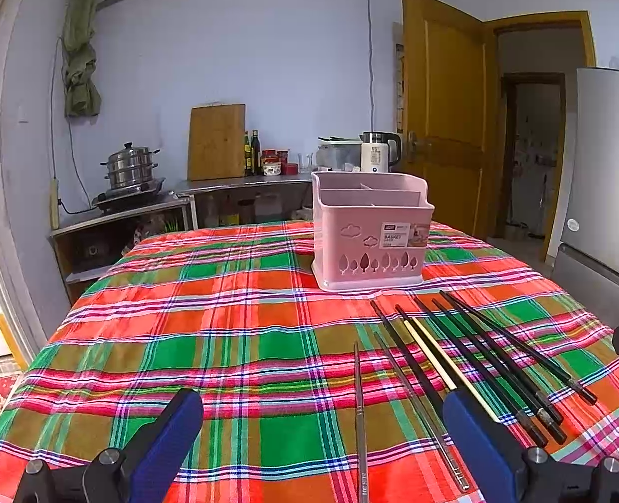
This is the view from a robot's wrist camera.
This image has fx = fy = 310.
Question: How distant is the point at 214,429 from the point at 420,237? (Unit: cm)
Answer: 32 cm

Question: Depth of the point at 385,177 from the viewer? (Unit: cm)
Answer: 44 cm

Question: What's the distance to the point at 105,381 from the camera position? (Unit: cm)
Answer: 22 cm

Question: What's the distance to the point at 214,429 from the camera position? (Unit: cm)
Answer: 19 cm

